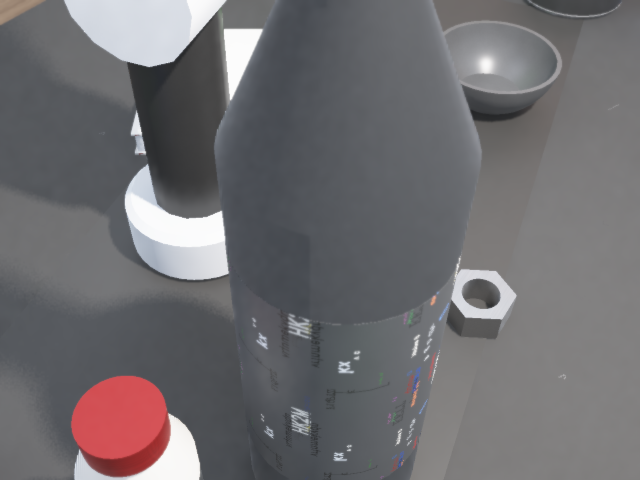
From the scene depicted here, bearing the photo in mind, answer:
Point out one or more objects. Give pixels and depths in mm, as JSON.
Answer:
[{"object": "nut", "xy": [483, 291], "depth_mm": 409}]

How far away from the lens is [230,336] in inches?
15.61

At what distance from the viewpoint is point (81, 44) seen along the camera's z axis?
578mm

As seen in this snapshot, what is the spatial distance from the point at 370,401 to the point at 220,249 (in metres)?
0.174

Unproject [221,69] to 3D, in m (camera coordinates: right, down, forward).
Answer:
(-0.046, -0.079, 0.353)

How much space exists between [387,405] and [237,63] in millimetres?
340

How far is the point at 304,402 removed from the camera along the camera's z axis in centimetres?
25.3

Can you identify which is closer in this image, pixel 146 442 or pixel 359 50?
pixel 359 50

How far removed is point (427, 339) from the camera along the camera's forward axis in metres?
0.243

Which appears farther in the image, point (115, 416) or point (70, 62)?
point (70, 62)

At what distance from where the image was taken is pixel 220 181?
21.0 centimetres

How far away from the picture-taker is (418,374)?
256mm

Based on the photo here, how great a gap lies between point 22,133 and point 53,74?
6.7cm

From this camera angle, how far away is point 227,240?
0.227 meters

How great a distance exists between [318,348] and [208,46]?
0.552 feet

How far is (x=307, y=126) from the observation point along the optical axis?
0.181 metres

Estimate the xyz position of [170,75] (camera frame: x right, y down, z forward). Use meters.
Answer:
(-0.067, -0.073, 0.338)

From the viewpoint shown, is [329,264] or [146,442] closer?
[329,264]
